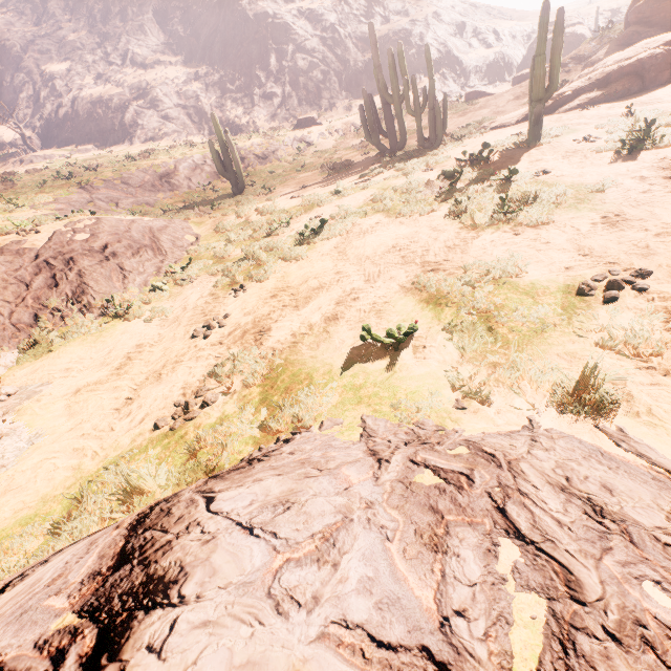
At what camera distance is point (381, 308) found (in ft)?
17.1

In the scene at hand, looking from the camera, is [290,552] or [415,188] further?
[415,188]

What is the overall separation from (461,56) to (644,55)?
34016mm

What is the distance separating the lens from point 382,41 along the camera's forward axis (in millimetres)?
41125

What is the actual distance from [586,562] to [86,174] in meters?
31.0

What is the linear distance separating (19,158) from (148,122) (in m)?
14.8

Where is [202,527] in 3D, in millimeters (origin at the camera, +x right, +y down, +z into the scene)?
(-471, 683, 1190)

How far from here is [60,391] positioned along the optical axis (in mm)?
5473

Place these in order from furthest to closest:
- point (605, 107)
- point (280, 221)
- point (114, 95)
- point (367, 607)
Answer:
1. point (114, 95)
2. point (605, 107)
3. point (280, 221)
4. point (367, 607)

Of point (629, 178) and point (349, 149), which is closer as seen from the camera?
point (629, 178)

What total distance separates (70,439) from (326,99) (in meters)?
47.7

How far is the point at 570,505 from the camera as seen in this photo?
151 cm

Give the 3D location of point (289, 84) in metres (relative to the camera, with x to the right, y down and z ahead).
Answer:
(-5.78, -31.81, 42.50)

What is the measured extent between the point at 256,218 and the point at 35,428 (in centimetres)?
1026

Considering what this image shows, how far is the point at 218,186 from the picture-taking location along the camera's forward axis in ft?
78.5

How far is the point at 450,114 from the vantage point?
24.6m

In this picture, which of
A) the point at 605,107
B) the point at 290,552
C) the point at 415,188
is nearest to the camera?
the point at 290,552

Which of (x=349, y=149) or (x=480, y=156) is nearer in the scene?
(x=480, y=156)

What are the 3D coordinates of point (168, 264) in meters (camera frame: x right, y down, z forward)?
(-5.26, -2.22, 10.55)

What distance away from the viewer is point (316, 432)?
319 cm

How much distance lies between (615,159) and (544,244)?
4.89 m

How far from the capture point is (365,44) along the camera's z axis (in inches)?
1676

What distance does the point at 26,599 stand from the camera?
0.99 metres
